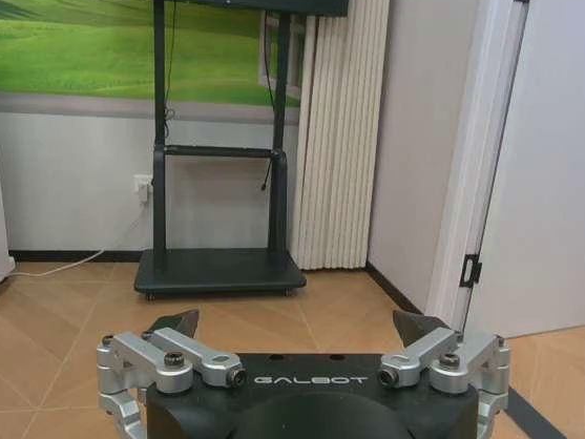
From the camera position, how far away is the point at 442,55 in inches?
57.61

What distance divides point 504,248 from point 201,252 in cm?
126.4

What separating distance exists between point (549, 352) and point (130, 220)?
1820 mm

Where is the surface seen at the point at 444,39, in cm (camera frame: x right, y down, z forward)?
(53.0, -62.9, 145.0)

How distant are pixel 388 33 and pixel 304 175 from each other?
0.73 m

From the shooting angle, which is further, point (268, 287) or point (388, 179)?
point (388, 179)

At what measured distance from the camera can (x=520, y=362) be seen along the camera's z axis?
4.651 feet

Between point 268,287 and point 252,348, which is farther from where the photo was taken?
point 268,287

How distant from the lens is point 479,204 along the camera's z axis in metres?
1.40

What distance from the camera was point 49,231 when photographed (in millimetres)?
1860

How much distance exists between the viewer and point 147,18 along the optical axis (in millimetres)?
1705

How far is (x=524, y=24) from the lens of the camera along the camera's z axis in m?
1.26

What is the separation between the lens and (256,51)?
1832 millimetres

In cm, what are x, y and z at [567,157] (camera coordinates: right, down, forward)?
(93.7, -21.3, 142.7)

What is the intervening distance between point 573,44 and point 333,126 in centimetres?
89.4

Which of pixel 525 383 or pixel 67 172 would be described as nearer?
pixel 525 383

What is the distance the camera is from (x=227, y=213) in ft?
6.59

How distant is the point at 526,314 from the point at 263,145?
130.9 cm

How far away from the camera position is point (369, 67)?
181.2 cm

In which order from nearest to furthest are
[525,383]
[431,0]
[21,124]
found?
[525,383] → [431,0] → [21,124]

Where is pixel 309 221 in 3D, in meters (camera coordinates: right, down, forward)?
(0.077, 0.008, 1.941)

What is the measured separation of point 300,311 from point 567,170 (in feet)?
3.54

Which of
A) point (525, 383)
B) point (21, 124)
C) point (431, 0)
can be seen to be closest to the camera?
point (525, 383)
